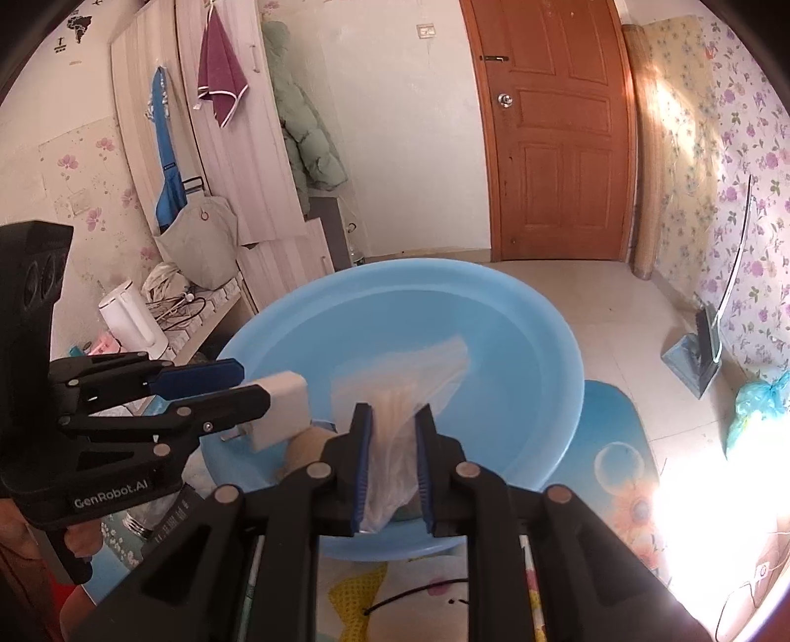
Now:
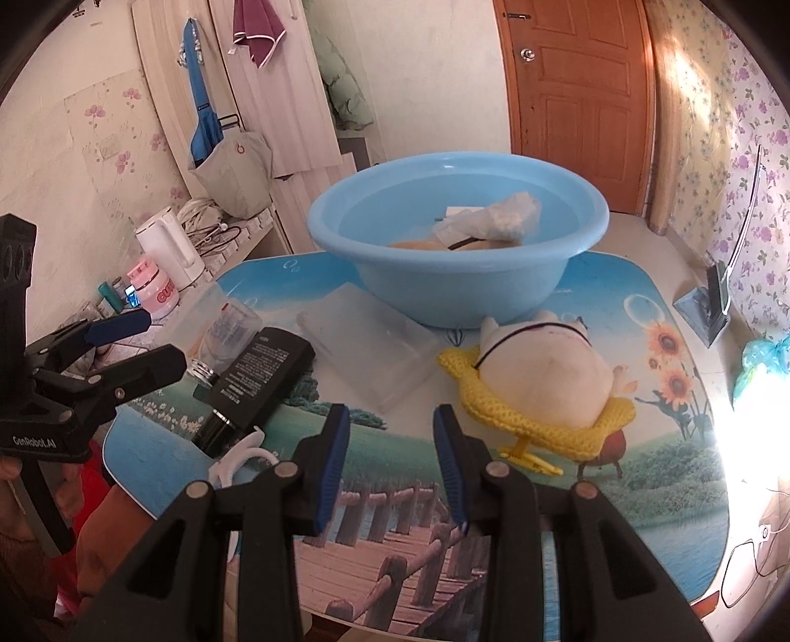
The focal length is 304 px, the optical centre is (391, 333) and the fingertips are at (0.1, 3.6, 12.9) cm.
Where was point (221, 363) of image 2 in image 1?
[150, 524]
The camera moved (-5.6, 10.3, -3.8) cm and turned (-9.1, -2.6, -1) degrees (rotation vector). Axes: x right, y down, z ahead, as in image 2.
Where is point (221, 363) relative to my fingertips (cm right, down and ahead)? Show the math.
In image 1: (150, 524)
Lens distortion: too large to triangulate
Depth by eye ≈ 23.0 cm
Right of the camera ≈ -14.5 cm
Down from the camera ≈ 2.6 cm
From the fingertips = (right, down, depth) − fingertips = (-14.5, 2.6, 23.0) − (0.1, 3.6, 12.9) = (-14.6, -1.0, 10.1) cm
Between the fingers? no
